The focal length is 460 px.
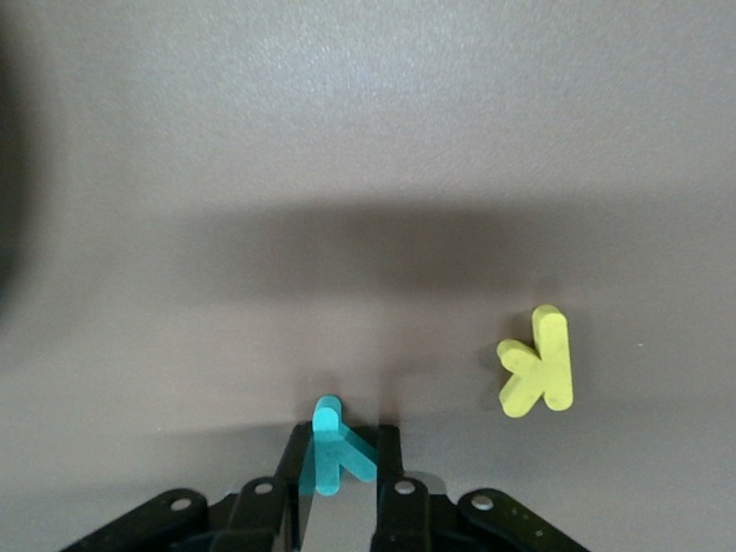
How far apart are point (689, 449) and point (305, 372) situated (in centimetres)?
13.1

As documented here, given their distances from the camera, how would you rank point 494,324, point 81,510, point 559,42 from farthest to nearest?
point 81,510, point 494,324, point 559,42

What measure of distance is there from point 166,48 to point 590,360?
6.11 inches

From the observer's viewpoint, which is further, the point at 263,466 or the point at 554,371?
the point at 263,466

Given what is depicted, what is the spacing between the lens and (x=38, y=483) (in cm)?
16.7

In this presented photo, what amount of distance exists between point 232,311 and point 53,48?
0.088 meters

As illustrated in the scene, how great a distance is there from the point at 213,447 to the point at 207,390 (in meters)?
0.023

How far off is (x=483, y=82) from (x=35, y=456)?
19.6cm

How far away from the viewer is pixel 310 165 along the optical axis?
132 mm

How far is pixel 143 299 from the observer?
14.5 centimetres

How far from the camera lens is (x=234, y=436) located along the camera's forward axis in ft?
0.516

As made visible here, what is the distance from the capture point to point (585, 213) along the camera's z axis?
0.430 ft

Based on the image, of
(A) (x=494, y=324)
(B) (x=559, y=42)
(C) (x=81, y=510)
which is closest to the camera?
(B) (x=559, y=42)

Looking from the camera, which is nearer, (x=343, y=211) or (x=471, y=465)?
(x=343, y=211)

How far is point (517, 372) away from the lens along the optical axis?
0.457 ft

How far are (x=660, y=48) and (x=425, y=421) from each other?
0.418ft

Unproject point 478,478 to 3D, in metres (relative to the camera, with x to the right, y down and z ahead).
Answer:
(0.038, 0.071, 0.157)

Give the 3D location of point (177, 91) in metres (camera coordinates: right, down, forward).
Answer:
(-0.053, -0.052, 0.128)

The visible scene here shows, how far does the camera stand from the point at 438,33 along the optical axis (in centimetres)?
12.1

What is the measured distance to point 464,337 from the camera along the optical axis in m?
0.143

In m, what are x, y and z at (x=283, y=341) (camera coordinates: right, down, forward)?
(-0.027, 0.021, 0.147)

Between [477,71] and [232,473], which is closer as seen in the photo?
[477,71]

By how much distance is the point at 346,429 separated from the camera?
150mm
